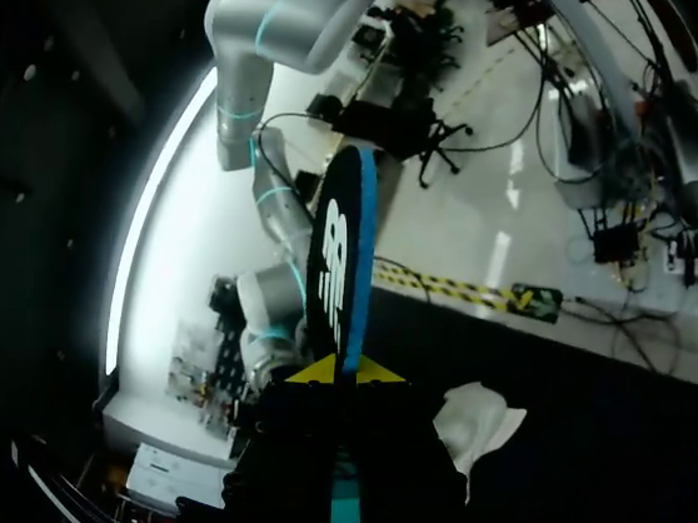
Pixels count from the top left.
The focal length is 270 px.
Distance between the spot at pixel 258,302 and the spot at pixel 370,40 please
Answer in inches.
My estimate is 167.1 inches.

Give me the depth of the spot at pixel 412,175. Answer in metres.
About 2.454 metres from the camera.

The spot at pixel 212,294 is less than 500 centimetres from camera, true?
Yes.

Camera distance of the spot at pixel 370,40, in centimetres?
293.0 centimetres or so.

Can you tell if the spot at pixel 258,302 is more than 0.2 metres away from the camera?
Yes.

